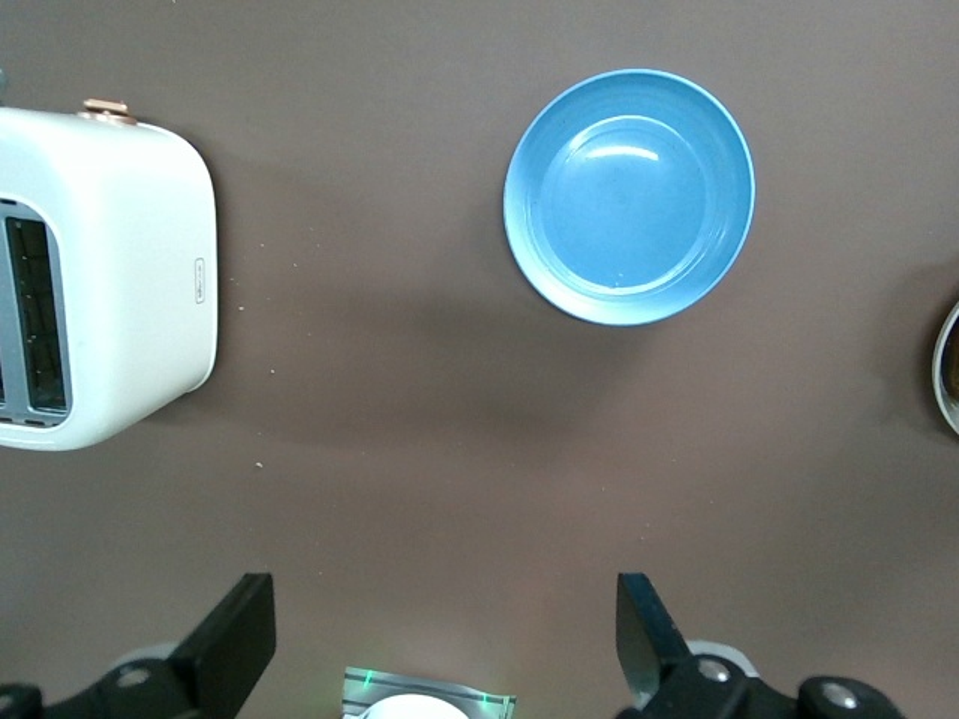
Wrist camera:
- TCP advance needed to reach the blue plate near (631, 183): 33.0 cm
- the blue plate offset from gripper (L/R): 13.1 cm right
- Cam-frame gripper up/down to face the blue plate: up
